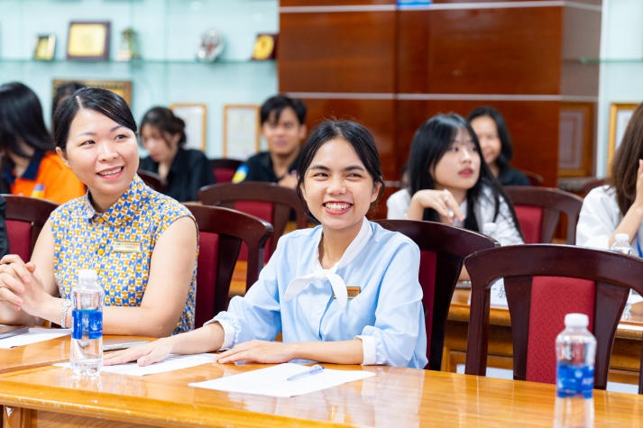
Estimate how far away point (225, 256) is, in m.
4.085
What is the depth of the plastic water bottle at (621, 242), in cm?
452.1
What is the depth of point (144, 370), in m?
2.997
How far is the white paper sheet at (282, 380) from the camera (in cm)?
279.4
